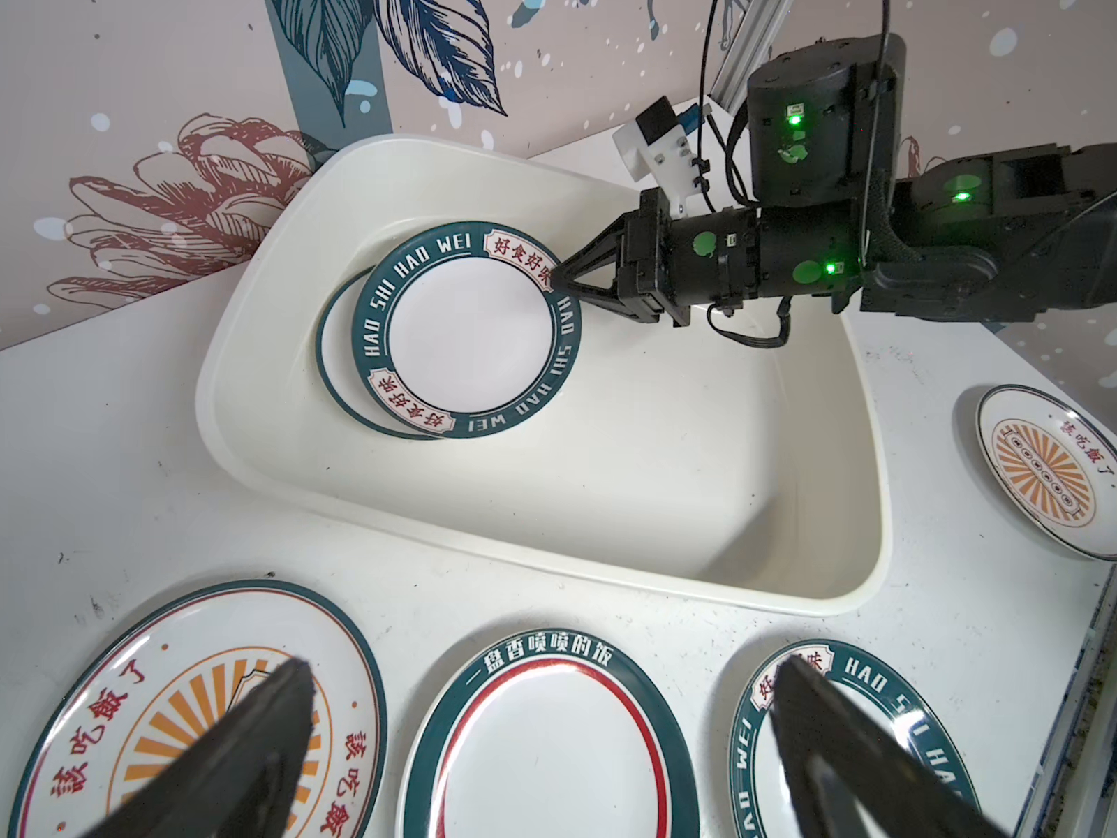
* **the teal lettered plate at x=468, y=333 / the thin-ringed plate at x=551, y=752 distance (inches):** 11.3
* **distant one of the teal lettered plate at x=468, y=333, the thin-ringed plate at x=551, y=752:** teal lettered plate
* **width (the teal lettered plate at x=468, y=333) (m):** 0.167
